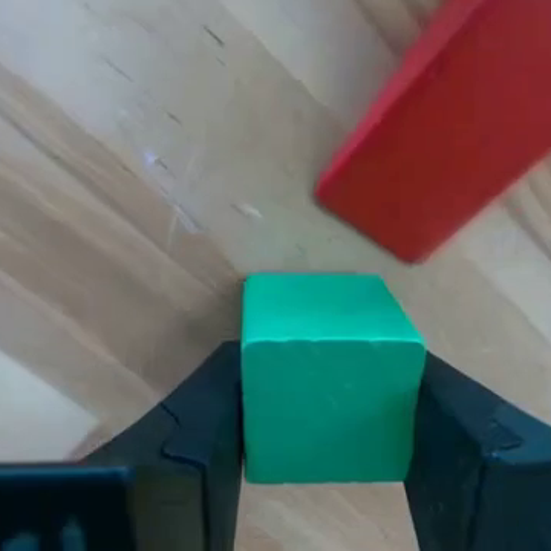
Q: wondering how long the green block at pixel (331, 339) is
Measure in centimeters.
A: about 4 centimeters
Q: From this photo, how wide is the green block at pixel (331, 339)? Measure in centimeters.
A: about 3 centimeters
